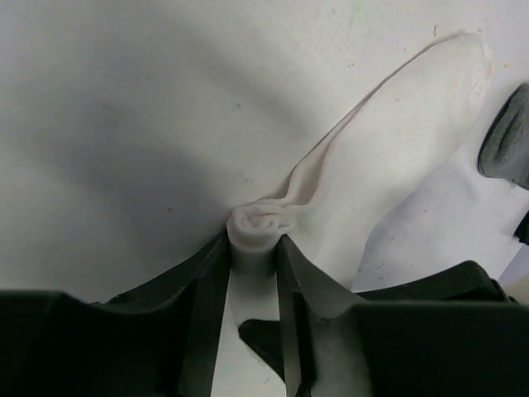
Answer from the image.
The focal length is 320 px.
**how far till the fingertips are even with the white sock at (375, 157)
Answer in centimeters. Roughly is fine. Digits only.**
6

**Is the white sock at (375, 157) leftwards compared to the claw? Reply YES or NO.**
NO

